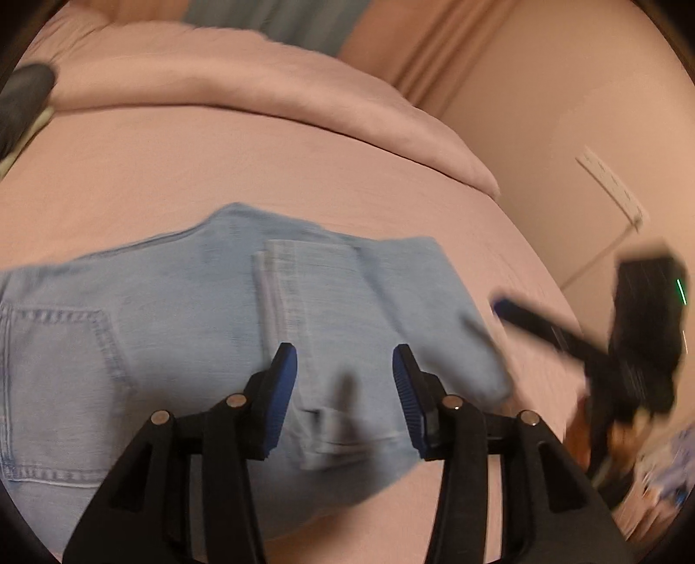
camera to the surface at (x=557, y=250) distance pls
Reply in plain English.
Roughly 33.7 in.

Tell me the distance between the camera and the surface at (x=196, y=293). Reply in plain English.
It's roughly 5.6 in from the lens.

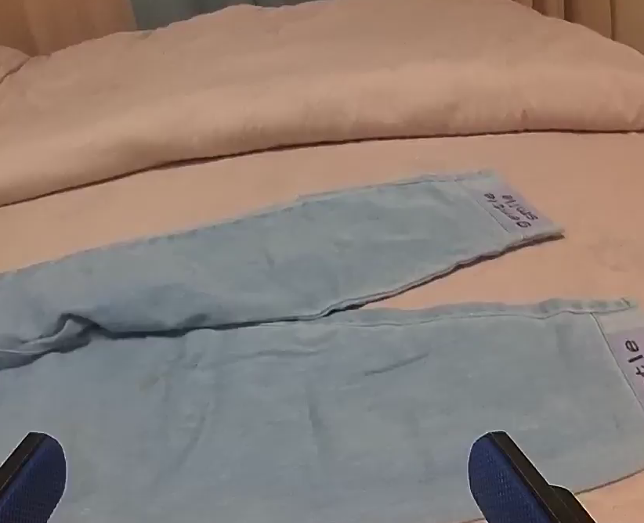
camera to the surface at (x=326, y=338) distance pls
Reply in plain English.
Roughly 12.1 in.

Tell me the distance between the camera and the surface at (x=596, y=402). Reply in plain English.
It's roughly 9.7 in from the lens.

